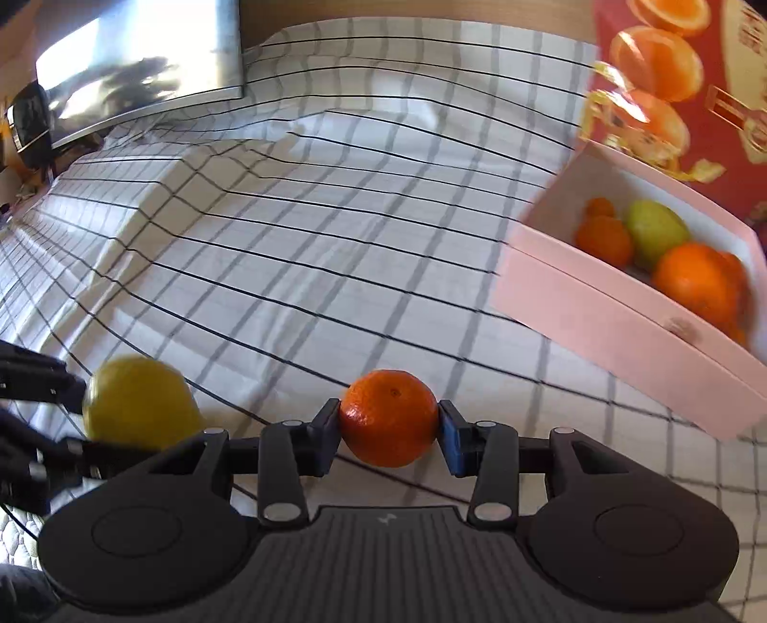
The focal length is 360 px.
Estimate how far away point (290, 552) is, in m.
0.046
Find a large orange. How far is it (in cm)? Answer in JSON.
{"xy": [389, 420], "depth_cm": 11.7}
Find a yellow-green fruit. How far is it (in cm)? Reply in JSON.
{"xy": [139, 403], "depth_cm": 13.3}
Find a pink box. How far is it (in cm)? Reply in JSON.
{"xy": [600, 310], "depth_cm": 17.0}
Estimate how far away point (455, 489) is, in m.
0.158
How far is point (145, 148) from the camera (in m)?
0.373
